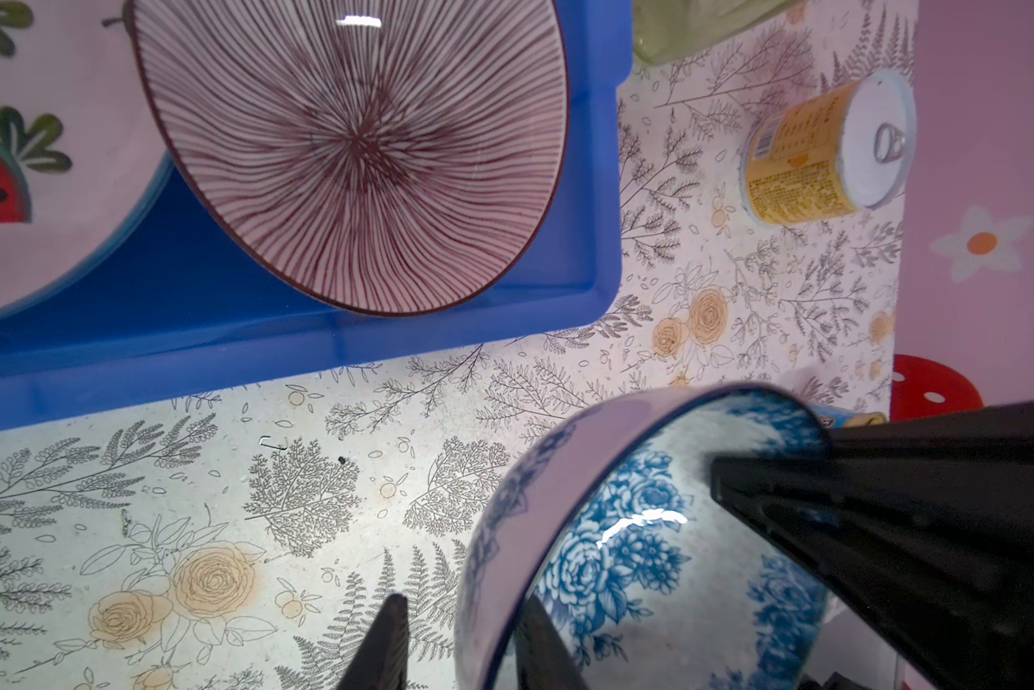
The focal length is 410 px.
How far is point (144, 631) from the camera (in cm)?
21.0
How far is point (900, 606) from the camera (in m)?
0.101
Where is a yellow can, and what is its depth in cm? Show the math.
Location: (828, 154)
Edge pixels: (808, 101), (854, 211)
Apparent size = √((854 - 808)² + (211 - 101)²) = 119 px
True size ≈ 7.2 cm
Depth = focal length · true size / apparent size = 410 · 7.2 / 119 = 24.8 cm
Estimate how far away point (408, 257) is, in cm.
15.2
